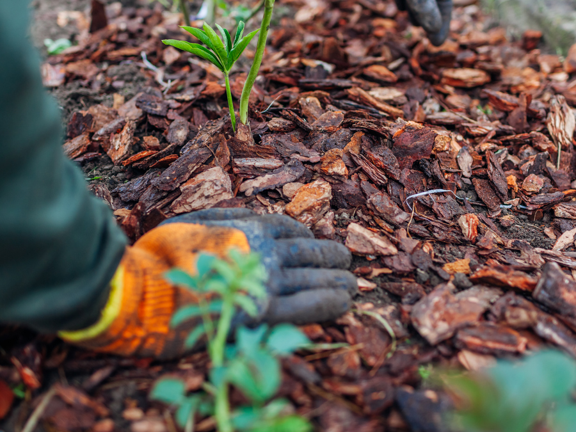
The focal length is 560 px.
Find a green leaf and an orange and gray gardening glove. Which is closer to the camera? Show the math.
Green leaf: pixel (196, 51), depth ~ 51.5 cm
Orange and gray gardening glove: pixel (216, 233), depth ~ 43.2 cm
Comparison: 43.2 < 51.5
Closer to the camera: orange and gray gardening glove
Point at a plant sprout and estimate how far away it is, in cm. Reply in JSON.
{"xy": [217, 52], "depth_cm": 51.9}
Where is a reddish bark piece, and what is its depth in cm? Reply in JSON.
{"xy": [451, 310], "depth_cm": 45.0}
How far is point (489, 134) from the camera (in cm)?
65.6
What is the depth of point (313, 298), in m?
0.421
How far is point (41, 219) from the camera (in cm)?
33.6
